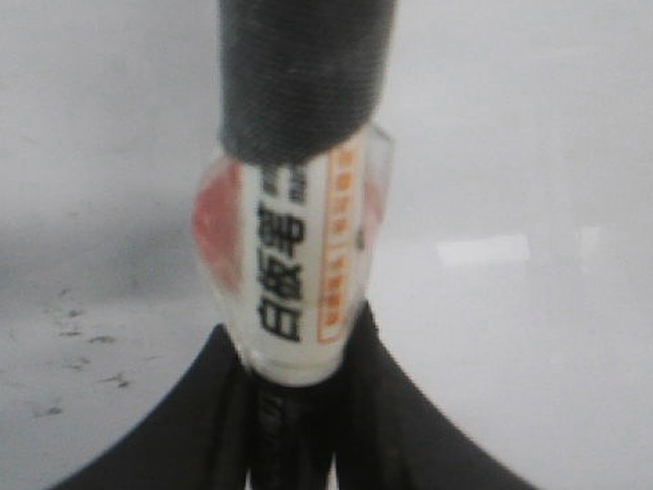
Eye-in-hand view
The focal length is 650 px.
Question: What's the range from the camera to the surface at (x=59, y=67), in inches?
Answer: ~5.2in

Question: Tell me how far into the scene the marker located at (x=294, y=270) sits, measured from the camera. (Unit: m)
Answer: ~0.090m

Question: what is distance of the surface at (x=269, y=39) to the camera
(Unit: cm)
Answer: ~7.4cm

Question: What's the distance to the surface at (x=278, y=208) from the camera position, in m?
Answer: ~0.085m

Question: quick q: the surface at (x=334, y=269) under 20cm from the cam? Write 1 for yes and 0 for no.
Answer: 1

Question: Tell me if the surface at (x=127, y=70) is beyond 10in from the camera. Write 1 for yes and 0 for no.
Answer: 0

